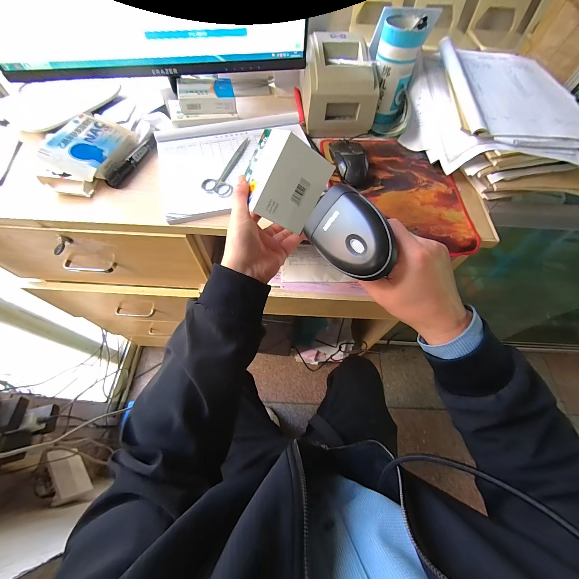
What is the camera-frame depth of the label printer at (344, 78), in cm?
50.4
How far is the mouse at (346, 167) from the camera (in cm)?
46.7
